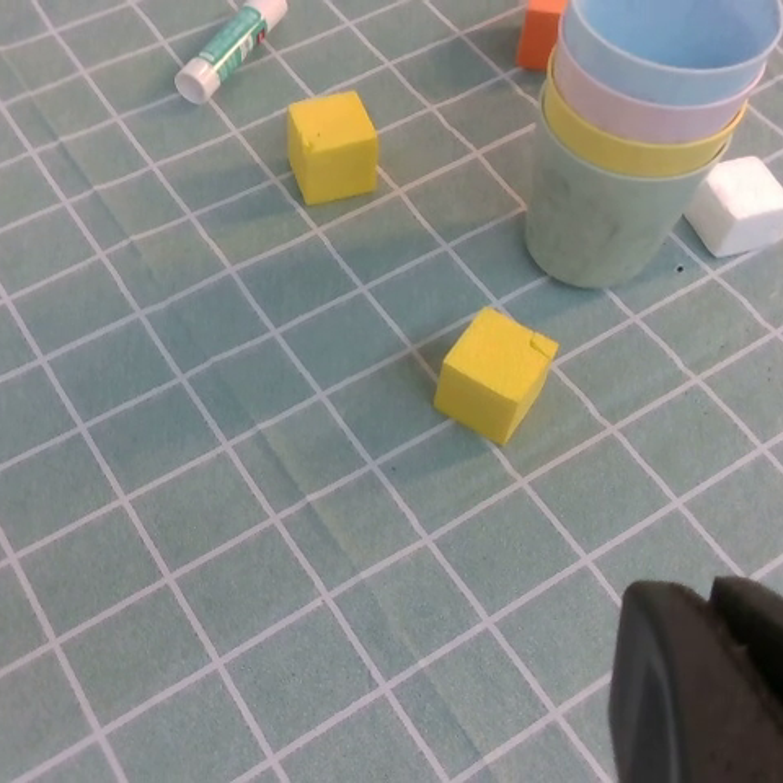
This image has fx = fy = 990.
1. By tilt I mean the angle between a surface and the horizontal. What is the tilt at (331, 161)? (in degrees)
89
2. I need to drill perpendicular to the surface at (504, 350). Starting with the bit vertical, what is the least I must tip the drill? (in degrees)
1
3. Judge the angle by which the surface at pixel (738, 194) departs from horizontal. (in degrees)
4
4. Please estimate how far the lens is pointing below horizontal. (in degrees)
57
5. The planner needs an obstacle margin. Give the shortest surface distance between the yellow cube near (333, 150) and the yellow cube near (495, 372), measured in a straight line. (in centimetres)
10.2
